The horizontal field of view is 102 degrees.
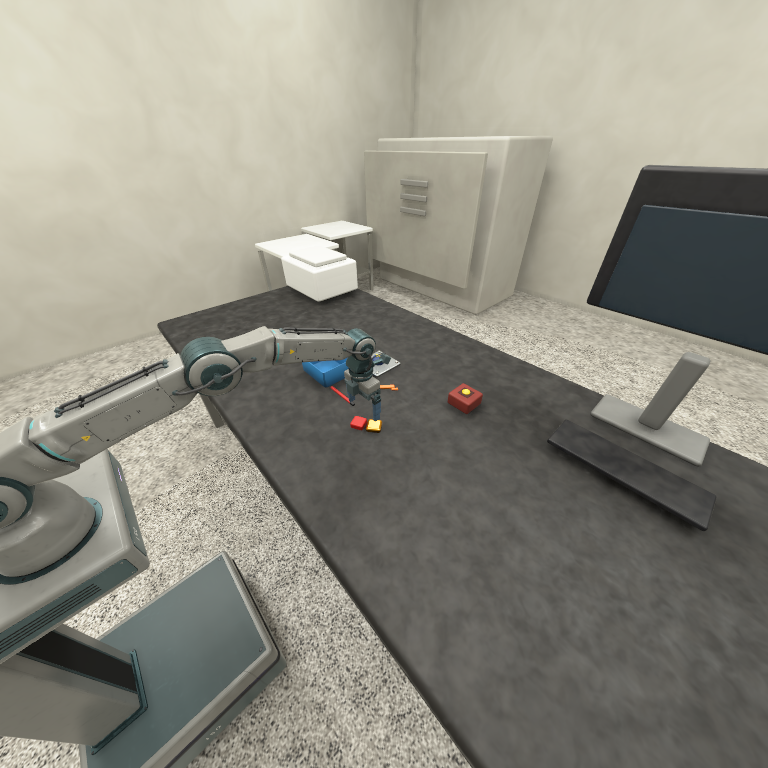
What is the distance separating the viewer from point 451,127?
3717 mm

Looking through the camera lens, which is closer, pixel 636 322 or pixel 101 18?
pixel 101 18

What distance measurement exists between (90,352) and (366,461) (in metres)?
3.35

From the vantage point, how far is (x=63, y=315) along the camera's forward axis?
2639mm

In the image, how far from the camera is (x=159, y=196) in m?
2.71

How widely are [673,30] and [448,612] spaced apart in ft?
13.12

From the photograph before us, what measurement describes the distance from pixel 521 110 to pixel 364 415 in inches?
151.00

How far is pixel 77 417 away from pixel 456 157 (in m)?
3.08

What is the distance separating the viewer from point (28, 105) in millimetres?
2068

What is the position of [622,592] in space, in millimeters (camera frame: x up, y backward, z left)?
(-440, -653, -503)

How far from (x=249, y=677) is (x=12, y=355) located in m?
3.28

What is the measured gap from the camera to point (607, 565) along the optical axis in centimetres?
69.4

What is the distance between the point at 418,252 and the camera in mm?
3334

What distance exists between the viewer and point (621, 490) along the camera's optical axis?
0.84 m

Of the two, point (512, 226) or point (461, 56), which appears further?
point (461, 56)

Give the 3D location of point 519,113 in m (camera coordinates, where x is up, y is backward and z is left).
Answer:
(2.765, -3.164, -1.385)

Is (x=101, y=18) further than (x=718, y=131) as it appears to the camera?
No

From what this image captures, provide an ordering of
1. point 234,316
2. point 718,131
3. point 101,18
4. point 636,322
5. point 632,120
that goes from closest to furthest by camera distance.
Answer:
point 234,316, point 101,18, point 718,131, point 632,120, point 636,322

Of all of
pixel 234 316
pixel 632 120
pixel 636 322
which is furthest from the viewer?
pixel 636 322

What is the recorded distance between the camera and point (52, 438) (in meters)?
0.49

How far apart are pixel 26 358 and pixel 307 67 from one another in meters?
3.67

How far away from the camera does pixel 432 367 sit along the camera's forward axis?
4.278 ft

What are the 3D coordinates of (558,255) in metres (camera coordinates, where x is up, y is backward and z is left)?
(1.433, -3.451, -1.945)
